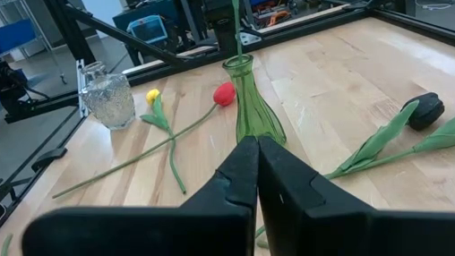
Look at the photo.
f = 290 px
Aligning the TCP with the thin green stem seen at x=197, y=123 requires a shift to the left.
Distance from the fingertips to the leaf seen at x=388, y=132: twenty-five centimetres.
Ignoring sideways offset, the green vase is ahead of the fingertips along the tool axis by twenty-one centimetres.
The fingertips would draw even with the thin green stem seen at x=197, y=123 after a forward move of thirty-four centimetres.
